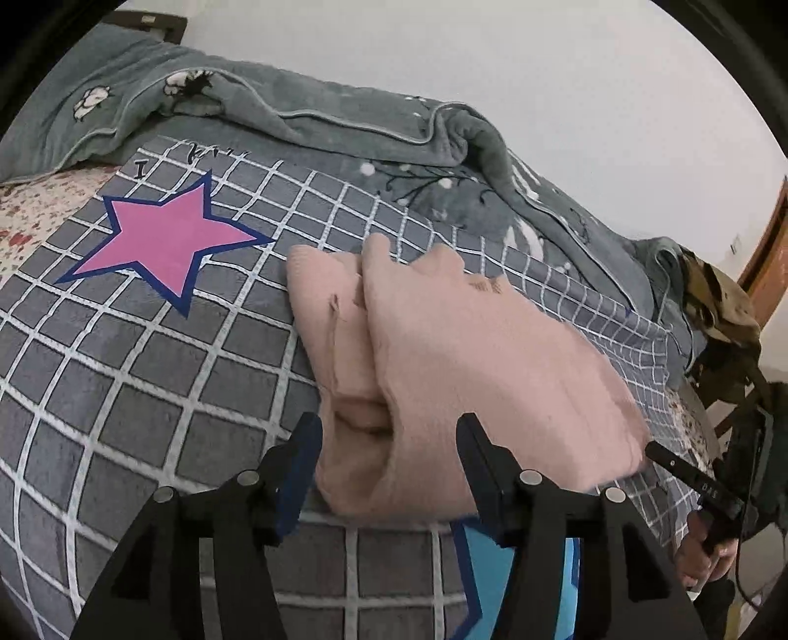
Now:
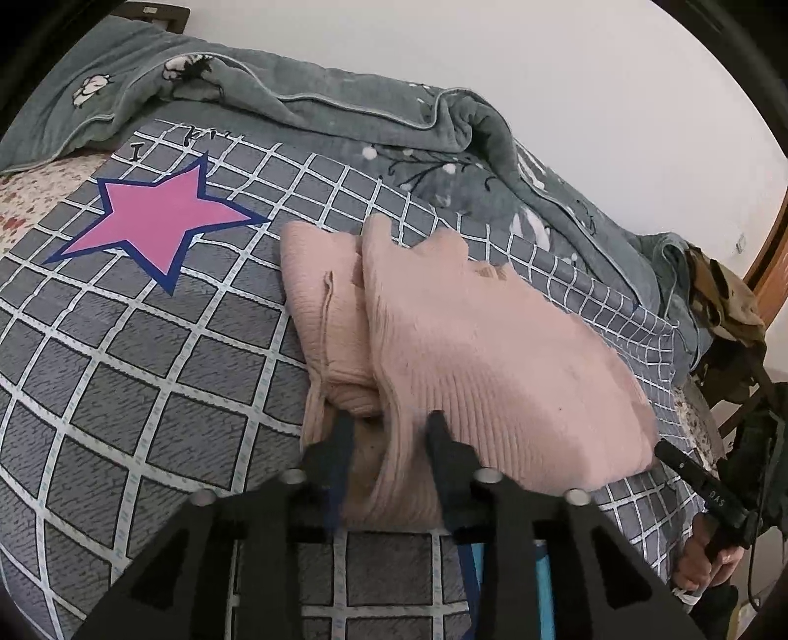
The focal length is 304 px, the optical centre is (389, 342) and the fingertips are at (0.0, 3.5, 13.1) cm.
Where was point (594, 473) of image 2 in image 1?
[585, 476]
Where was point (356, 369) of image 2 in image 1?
[363, 386]
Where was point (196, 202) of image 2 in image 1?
[203, 222]
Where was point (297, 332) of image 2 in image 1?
[306, 351]
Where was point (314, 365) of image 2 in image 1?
[323, 382]
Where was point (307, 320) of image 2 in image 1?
[314, 339]
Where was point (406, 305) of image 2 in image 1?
[406, 321]
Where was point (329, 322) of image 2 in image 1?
[336, 341]
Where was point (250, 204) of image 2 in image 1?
[255, 224]
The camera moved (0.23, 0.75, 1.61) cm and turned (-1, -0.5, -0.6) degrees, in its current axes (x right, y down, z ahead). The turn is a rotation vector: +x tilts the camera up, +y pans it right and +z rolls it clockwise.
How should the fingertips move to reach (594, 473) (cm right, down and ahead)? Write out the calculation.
In image 1: (585, 476)
Lens distortion: too large to triangulate
Estimated depth ≈ 14.6 cm
Right of the camera ≈ 12.9 cm
Down from the camera ≈ 8.3 cm
From the fingertips = (right, down, depth) − fingertips = (12.9, 8.3, 14.6) − (0.0, 3.5, 13.1) = (12.9, 4.8, 1.5) cm
Would closing now pinch that exact spot? no
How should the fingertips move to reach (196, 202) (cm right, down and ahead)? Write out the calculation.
In image 1: (203, 222)
Lens distortion: too large to triangulate
Estimated depth ≈ 19.7 cm
Right of the camera ≈ -16.2 cm
Down from the camera ≈ -11.8 cm
From the fingertips = (right, down, depth) − fingertips = (-16.2, -11.8, 19.7) − (0.0, 3.5, 13.1) = (-16.2, -15.3, 6.6) cm
Would closing now pinch that exact spot? no
